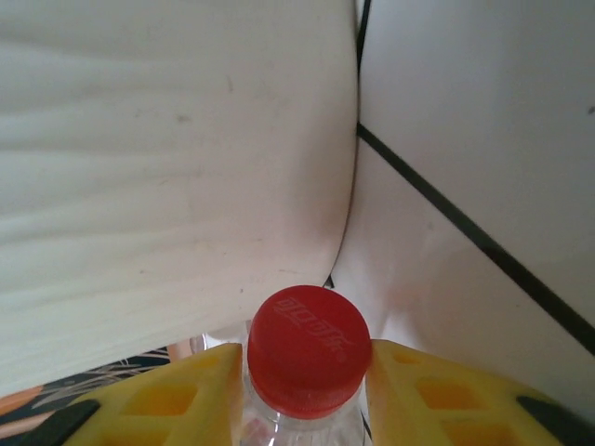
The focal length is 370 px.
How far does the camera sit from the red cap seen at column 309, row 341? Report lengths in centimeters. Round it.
About 9 centimeters
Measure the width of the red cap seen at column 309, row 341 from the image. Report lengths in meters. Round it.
About 0.03 meters
